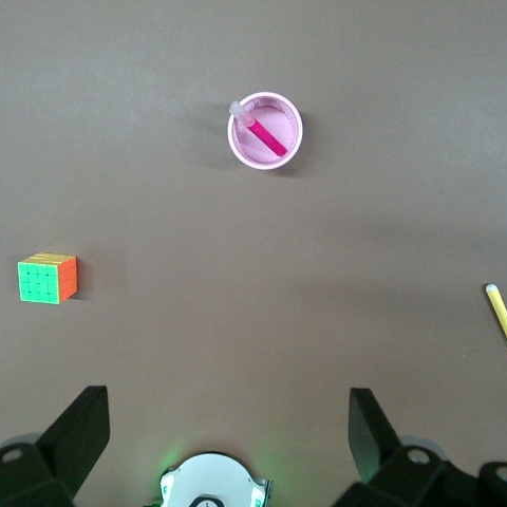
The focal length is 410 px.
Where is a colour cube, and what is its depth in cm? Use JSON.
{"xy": [48, 275], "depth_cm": 58.5}
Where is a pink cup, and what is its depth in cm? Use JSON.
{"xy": [276, 113], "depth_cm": 54.8}
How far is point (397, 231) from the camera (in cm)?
60.1
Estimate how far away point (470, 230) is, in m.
0.595
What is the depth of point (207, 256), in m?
0.624
